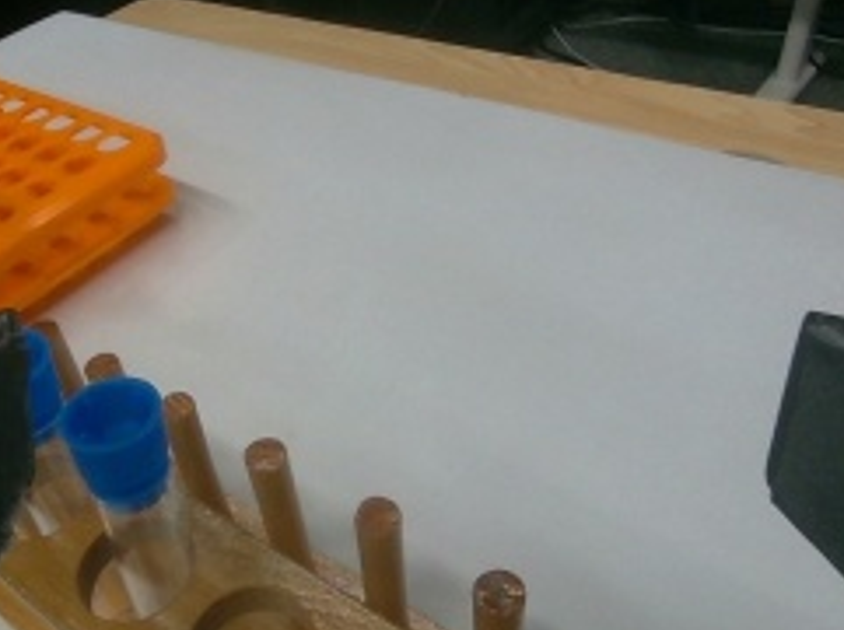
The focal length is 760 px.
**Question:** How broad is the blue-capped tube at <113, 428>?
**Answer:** roughly 0.013m

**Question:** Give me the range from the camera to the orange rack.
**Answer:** roughly 0.338m

